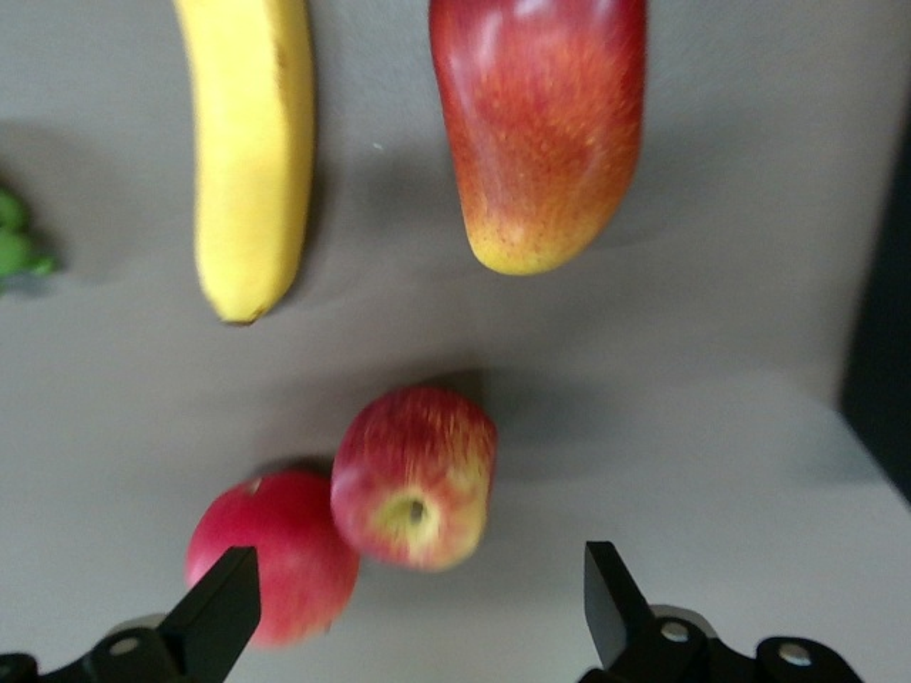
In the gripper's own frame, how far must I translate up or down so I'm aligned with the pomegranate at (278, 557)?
Move the gripper 3.2 centimetres down.
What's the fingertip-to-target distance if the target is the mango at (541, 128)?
About 12.8 centimetres straight-line.
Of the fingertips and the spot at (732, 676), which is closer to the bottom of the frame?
The spot at (732, 676) is closer to the bottom edge than the fingertips.
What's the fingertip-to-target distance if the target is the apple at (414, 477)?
About 4.4 centimetres straight-line.
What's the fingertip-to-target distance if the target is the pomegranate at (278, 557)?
About 9.7 centimetres straight-line.
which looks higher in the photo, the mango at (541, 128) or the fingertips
The mango at (541, 128) is higher in the photo.
